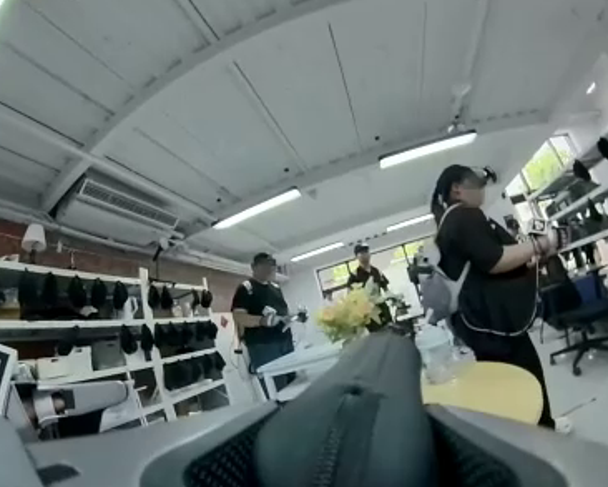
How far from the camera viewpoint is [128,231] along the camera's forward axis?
3089 millimetres

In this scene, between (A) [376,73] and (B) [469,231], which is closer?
(B) [469,231]

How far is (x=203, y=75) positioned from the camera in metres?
1.819

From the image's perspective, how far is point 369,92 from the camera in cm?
227.7

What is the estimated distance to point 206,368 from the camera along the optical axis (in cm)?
292.8

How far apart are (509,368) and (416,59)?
8.340 feet

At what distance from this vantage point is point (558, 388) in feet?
3.431

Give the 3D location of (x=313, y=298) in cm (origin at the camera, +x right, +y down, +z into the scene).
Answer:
(18.6, 121.3, 546.7)

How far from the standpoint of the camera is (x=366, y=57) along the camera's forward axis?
189.8 cm

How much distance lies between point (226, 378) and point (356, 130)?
141.82 inches

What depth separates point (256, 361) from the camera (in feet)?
7.130

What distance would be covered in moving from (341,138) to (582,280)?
9.591 feet

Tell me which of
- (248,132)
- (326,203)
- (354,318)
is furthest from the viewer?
(326,203)

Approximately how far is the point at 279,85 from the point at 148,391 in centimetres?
318.0

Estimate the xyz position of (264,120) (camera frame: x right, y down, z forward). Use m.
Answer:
(-0.407, -1.211, 2.431)

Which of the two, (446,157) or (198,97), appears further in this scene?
(446,157)

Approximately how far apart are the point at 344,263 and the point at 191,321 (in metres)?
3.367

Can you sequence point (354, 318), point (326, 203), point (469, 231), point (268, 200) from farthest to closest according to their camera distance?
1. point (326, 203)
2. point (268, 200)
3. point (469, 231)
4. point (354, 318)

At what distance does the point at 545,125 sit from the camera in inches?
98.56

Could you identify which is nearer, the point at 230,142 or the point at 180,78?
the point at 180,78

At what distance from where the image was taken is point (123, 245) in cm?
310.3

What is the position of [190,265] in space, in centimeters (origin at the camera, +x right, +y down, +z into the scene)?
(-198.8, 33.7, 430.2)

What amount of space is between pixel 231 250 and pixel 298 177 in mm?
2466
